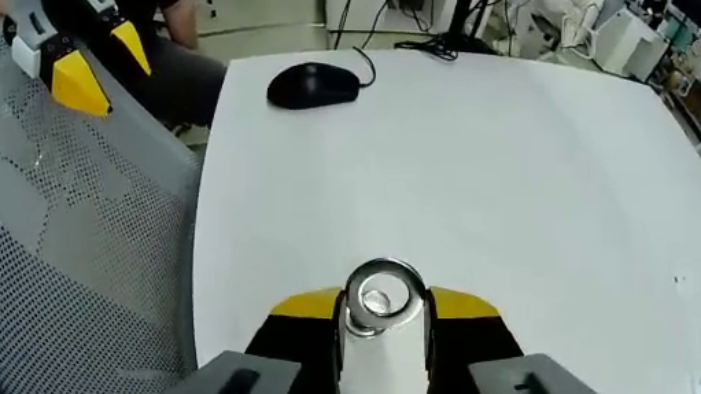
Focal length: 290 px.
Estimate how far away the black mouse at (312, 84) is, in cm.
35.3
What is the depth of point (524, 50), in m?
2.079
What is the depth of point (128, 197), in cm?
18.0
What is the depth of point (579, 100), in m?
0.444
